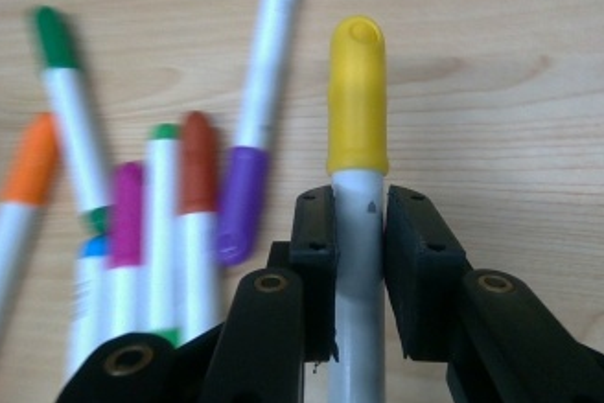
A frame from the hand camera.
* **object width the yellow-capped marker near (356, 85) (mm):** 15
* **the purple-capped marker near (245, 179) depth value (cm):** 16
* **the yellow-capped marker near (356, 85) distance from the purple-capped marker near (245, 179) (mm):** 72
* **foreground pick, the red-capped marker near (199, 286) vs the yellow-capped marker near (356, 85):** yellow-capped marker
